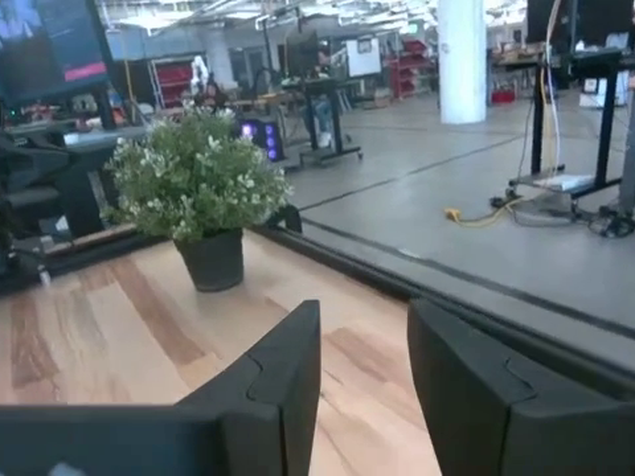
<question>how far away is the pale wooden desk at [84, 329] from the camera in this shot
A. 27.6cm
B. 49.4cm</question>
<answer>B. 49.4cm</answer>
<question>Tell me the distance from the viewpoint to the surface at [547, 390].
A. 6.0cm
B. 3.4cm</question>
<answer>A. 6.0cm</answer>
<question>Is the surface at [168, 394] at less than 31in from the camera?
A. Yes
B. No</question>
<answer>A. Yes</answer>
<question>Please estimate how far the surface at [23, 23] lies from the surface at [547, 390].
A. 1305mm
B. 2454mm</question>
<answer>A. 1305mm</answer>
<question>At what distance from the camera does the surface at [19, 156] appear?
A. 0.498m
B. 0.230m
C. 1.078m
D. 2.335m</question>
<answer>A. 0.498m</answer>
